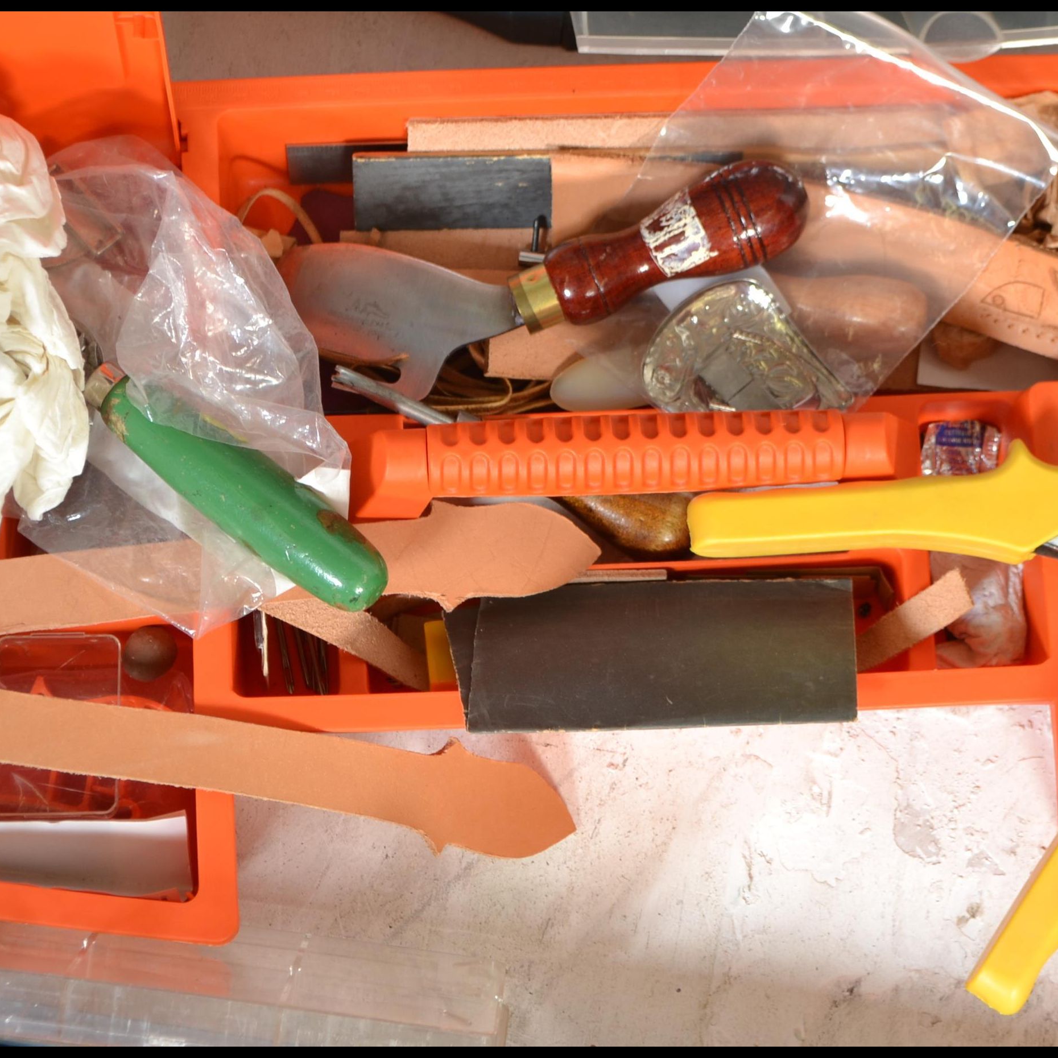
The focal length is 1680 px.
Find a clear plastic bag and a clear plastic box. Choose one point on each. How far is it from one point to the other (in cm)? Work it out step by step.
Clear plastic bag: at (180, 376), depth: about 49.6 cm
Clear plastic box: at (164, 986), depth: about 52.5 cm
Offset across the image: about 18.9 cm
Depth offset = 52.5 - 49.6 = 2.9 cm
Total distance = sqrt(offset across the image^2 + depth offset^2) = sqrt(18.9^2 + 2.9^2) = 19.1 cm
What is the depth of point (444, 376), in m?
0.557
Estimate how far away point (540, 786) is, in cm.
53.6
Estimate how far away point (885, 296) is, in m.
0.543
